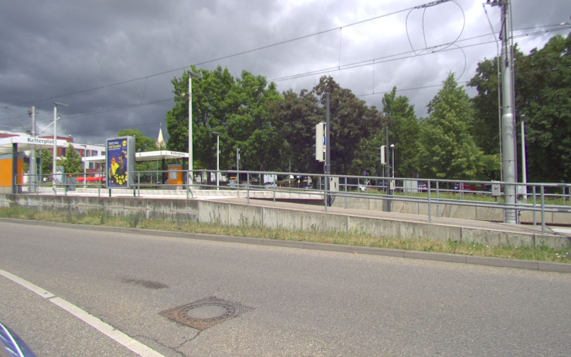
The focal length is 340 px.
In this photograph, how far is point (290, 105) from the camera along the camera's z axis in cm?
2650

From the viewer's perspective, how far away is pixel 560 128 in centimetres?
2377

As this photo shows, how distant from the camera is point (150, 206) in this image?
1153cm

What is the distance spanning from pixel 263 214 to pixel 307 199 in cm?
938

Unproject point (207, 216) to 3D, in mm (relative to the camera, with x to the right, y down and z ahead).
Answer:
(-2334, 1105, 10296)

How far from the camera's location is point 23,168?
57.4 ft

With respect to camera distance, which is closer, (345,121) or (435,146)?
(435,146)

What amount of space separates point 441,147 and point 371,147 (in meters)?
11.0

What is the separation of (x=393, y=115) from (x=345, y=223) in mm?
26082

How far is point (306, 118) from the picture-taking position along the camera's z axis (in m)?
25.9

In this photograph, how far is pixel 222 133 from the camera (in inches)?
1264

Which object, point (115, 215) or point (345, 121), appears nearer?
point (115, 215)

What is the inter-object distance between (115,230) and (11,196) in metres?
10.8

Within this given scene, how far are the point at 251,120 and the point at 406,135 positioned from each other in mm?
14414

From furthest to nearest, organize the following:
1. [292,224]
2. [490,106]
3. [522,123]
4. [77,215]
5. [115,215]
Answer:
1. [490,106]
2. [522,123]
3. [77,215]
4. [115,215]
5. [292,224]

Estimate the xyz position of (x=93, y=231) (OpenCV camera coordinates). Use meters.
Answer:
(-5.62, 1.52, 10.15)

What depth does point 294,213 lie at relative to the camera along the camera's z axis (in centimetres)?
876

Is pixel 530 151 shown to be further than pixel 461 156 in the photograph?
Yes

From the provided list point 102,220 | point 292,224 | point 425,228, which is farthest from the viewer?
point 102,220

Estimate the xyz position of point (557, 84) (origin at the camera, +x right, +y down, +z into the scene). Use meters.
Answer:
(20.35, -6.82, 25.50)

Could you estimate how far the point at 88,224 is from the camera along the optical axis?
10902 mm

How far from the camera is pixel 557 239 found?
6048 mm

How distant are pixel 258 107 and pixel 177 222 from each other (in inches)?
987
